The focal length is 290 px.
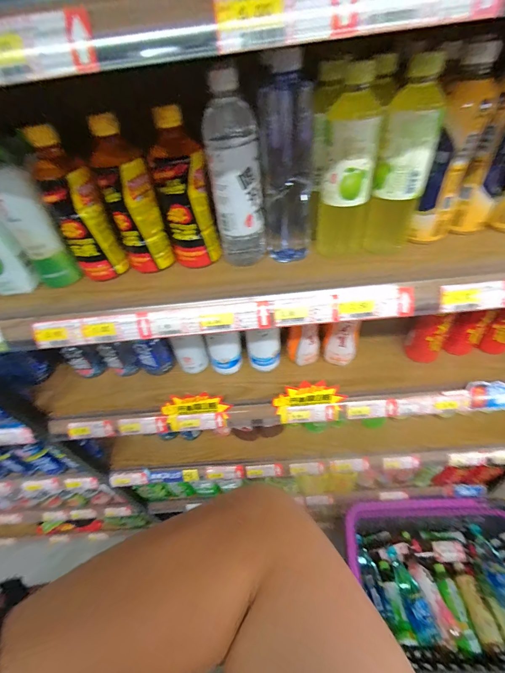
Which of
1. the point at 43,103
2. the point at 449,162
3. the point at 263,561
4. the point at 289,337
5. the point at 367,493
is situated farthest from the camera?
the point at 367,493

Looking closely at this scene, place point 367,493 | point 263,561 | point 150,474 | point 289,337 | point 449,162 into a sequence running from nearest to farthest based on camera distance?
point 263,561, point 449,162, point 289,337, point 150,474, point 367,493

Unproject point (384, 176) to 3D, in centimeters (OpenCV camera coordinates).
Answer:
(16.4, -20.0, 36.7)

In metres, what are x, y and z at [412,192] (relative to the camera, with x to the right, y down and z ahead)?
(0.201, -0.181, 0.369)

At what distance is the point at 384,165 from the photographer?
0.360m

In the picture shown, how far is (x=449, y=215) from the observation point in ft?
1.363

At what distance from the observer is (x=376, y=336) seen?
0.638 metres

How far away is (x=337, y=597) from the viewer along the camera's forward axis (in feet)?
0.554

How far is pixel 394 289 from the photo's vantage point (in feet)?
1.261

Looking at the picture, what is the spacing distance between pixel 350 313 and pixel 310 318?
54mm

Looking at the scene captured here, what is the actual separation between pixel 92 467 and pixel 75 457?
0.239ft

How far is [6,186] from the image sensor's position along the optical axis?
1.132 feet

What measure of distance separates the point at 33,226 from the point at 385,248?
1.611 ft

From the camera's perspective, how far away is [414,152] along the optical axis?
337 millimetres

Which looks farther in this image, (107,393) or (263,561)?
(107,393)

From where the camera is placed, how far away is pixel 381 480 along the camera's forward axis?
3.182 ft

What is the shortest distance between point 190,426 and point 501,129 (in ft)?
2.165

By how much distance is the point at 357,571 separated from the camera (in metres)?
0.920

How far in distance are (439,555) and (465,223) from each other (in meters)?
1.189

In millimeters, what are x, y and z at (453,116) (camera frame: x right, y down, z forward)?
(229, -252, 336)

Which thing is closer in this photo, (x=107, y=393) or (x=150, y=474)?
(x=107, y=393)

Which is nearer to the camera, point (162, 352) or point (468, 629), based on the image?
point (162, 352)

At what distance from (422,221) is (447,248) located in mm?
62
